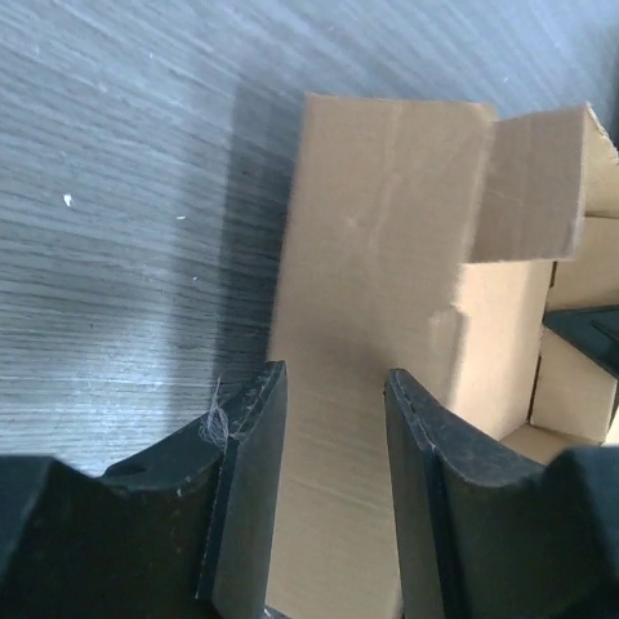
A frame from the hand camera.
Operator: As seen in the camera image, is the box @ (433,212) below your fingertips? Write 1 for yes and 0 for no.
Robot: 0
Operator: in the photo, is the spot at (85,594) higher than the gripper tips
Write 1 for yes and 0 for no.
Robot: 0
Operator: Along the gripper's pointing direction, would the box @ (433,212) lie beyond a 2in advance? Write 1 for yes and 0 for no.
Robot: 0
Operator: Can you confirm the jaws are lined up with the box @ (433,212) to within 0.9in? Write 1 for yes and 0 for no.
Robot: 0
